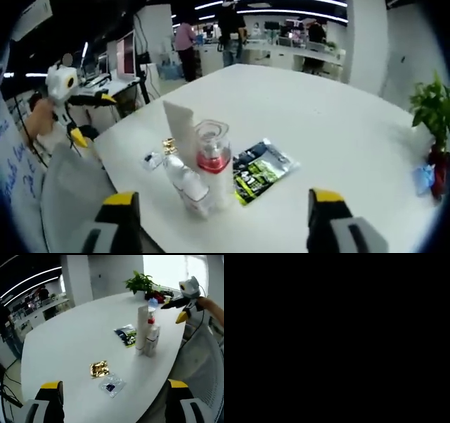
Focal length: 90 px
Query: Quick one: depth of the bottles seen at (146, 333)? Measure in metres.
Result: 0.281
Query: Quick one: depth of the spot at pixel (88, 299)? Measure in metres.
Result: 2.746
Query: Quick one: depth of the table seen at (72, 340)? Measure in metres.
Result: 0.457
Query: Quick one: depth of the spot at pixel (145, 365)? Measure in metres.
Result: 0.293
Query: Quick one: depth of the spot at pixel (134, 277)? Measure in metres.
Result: 2.054
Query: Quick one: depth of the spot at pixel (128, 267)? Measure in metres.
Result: 1.958
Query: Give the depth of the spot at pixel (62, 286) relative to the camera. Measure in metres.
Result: 4.260
